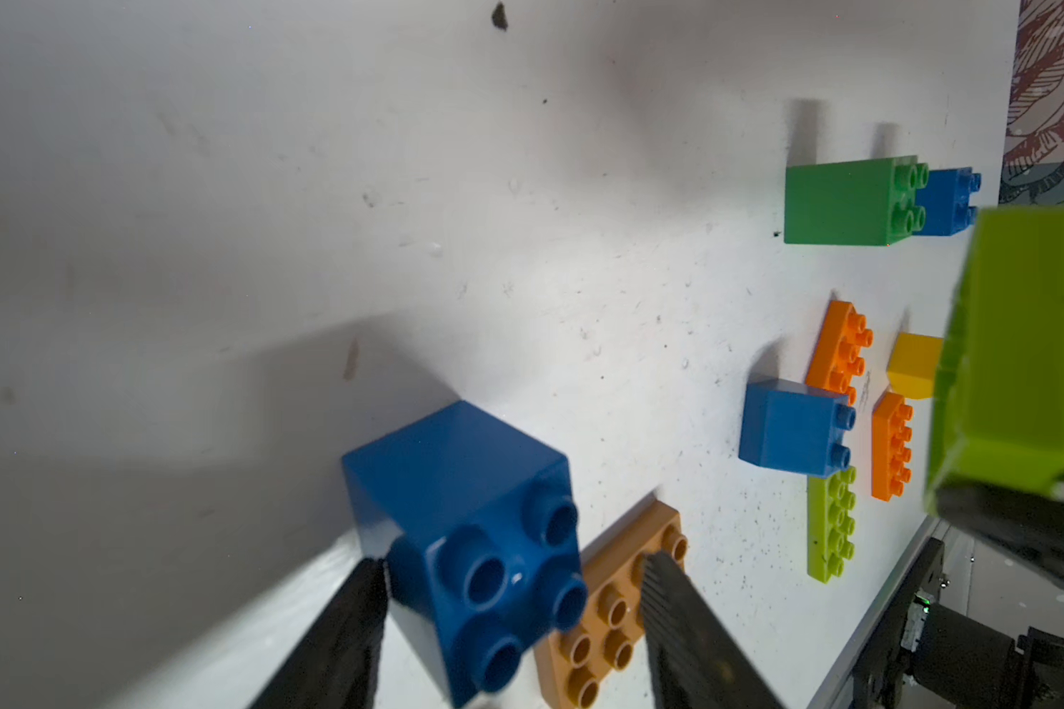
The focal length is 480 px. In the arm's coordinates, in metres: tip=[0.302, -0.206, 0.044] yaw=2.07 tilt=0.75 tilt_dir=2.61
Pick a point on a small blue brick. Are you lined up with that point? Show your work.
Small blue brick: at (457, 477)
Where the gripper would land if lowered straight down: (510, 575)
Error right in the picture ≈ -0.010 m
Error up in the picture ≈ 0.021 m
Picture right, in the arm's axes = (cos(yaw), sin(yaw)) = (cos(2.07), sin(2.07)) = (-0.479, 0.878)
Picture up, in the arm's axes = (-sin(yaw), cos(yaw)) = (-0.878, -0.479)
Move = error right · picture right + error up · picture up = -0.010 · (-0.479, 0.878) + 0.021 · (-0.878, -0.479) = (-0.014, -0.019) m
New position = tip + move = (0.302, -0.206) + (-0.014, -0.019) = (0.288, -0.225) m
Distance to move = √((-0.014)² + (-0.019)²) = 0.024 m
Lined up (within 0.02 m)? 0.024 ≥ 0.02, so no
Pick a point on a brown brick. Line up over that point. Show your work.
Brown brick: at (606, 618)
Where the gripper would land if lowered straight down: (510, 575)
Error right in the picture ≈ 0.051 m
Error up in the picture ≈ -0.044 m
Picture right, in the arm's axes = (cos(yaw), sin(yaw)) = (cos(2.07), sin(2.07)) = (-0.479, 0.878)
Picture up, in the arm's axes = (-sin(yaw), cos(yaw)) = (-0.878, -0.479)
Move = error right · picture right + error up · picture up = 0.051 · (-0.479, 0.878) + (-0.044) · (-0.878, -0.479) = (0.014, 0.066) m
New position = tip + move = (0.302, -0.206) + (0.014, 0.066) = (0.316, -0.140) m
Distance to move = √(0.014² + 0.066²) = 0.067 m
Lined up before the move (within 0.02 m)? 0.067 ≥ 0.02, so no
